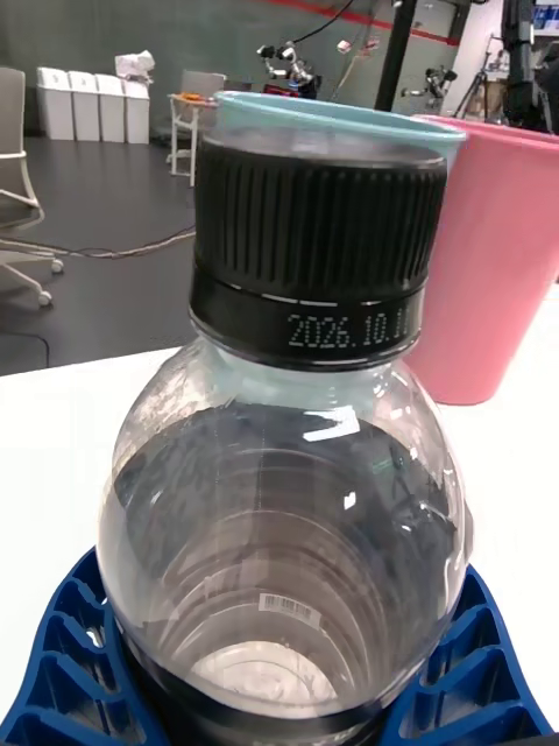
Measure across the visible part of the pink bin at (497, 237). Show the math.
Real size ≈ 26.0 cm
Edges: (474, 403), (500, 127)
Size in the image = √((500 − 474)² + (403 − 127)²) = 277 px
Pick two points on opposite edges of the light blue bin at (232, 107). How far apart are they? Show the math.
Real size ≈ 14.1 cm
Edges: (219, 104), (459, 147)
Size in the image = √((459 − 219)² + (147 − 104)²) = 244 px
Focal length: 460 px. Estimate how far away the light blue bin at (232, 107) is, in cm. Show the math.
Distance from the camera = focal length × real size ÷ size in the image = 460 × 14.1 ÷ 244 = 26.6 cm
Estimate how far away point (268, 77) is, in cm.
542.1
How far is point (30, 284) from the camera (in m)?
2.097
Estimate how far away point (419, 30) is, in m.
6.143
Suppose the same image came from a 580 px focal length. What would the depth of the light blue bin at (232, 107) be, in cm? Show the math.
Distance from the camera = focal length × real size ÷ size in the image = 580 × 14.1 ÷ 244 = 33.5 cm
